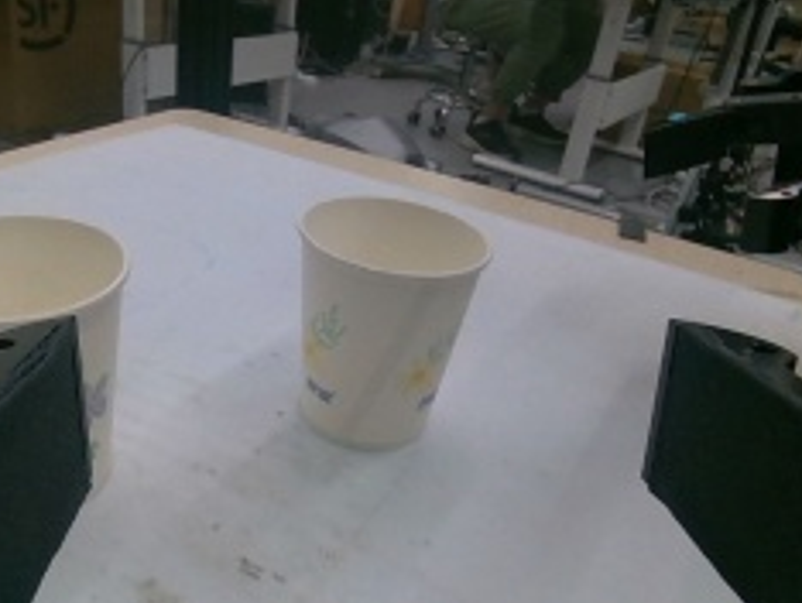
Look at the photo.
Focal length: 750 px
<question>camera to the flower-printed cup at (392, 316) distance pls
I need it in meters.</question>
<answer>0.253 m.</answer>
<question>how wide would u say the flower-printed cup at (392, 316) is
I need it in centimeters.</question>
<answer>Just about 5.7 cm.</answer>
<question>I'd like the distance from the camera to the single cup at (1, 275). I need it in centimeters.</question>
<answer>Its depth is about 25.0 cm.</answer>
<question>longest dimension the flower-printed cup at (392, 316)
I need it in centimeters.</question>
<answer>Approximately 9.8 cm.</answer>
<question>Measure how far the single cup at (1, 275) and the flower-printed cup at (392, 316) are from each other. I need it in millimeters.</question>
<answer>Close to 133 mm.</answer>
